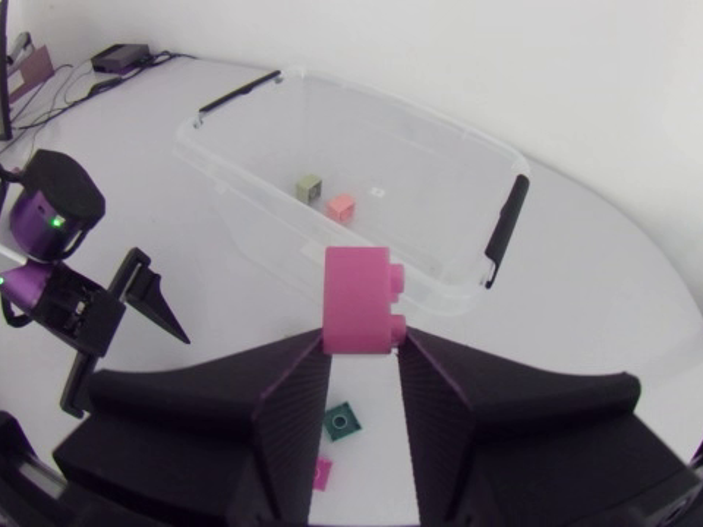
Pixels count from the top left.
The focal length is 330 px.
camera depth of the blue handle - No blue handle in this image
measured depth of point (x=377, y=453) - 28.2 centimeters
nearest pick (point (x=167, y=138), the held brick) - The held brick
